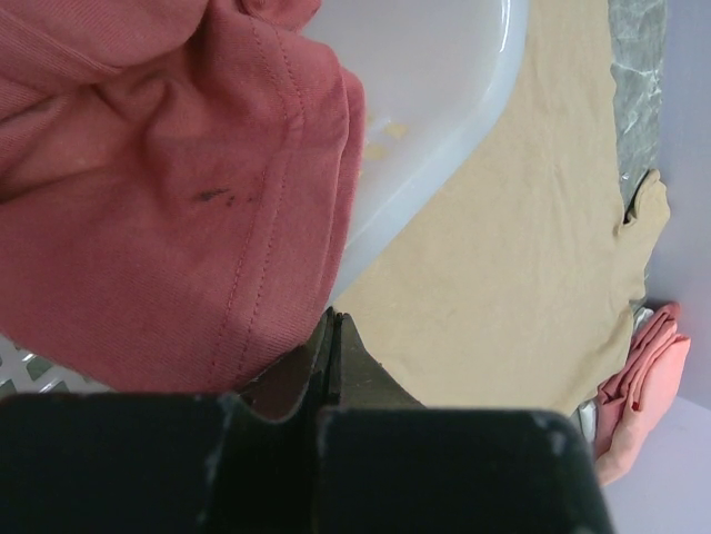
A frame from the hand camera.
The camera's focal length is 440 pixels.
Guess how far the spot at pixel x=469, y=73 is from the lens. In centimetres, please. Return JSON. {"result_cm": 12.9}
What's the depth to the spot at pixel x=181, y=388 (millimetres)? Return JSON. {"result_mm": 100}
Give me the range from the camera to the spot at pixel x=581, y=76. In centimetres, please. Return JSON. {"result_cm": 36.4}
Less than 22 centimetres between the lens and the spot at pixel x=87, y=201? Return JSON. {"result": true}
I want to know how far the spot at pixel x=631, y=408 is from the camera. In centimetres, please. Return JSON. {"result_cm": 63.5}
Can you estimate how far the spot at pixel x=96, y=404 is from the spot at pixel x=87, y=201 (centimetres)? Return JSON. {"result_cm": 10.6}
